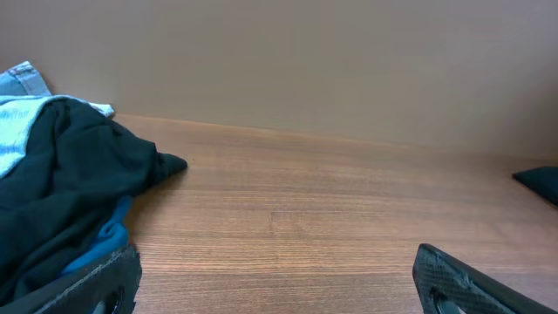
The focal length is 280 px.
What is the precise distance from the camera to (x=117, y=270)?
0.081 metres

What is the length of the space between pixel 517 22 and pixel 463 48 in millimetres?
112

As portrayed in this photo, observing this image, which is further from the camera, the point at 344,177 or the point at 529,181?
the point at 529,181

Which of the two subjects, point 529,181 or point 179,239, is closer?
point 179,239

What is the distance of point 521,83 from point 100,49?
35.84 inches

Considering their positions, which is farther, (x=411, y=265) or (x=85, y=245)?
(x=411, y=265)

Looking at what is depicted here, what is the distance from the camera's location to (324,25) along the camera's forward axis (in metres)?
0.534

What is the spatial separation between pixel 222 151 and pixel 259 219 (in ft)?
0.604

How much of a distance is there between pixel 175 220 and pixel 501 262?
1.446 feet

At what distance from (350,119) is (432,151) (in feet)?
0.781

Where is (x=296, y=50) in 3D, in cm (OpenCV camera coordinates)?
(3.2, -21.1, 55.3)

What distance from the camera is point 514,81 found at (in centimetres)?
65.6

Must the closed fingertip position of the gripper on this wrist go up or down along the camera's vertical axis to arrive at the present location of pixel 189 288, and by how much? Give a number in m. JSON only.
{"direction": "down", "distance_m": 0.092}

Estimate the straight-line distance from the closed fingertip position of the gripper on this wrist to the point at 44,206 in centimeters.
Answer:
24.1

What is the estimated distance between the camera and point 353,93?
621 millimetres

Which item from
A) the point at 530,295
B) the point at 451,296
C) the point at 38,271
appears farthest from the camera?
the point at 530,295

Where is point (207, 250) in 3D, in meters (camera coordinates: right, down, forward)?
(-0.080, 0.103, 0.313)

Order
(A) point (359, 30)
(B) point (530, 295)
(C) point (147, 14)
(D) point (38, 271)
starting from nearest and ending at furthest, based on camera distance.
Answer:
1. (D) point (38, 271)
2. (B) point (530, 295)
3. (C) point (147, 14)
4. (A) point (359, 30)

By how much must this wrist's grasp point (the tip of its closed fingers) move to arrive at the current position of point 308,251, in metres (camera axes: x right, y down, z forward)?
(0.035, 0.079, 0.245)

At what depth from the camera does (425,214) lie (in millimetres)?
455

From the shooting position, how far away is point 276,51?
0.550m

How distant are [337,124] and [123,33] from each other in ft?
1.526

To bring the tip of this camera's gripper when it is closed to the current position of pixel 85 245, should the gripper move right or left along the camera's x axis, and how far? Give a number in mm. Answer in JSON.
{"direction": "left", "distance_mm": 171}

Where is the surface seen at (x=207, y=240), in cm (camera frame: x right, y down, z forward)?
(-8.4, 9.5, 32.7)

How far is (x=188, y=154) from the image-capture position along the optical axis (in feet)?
1.576

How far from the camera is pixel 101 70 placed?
528 mm

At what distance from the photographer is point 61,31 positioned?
1.592 ft
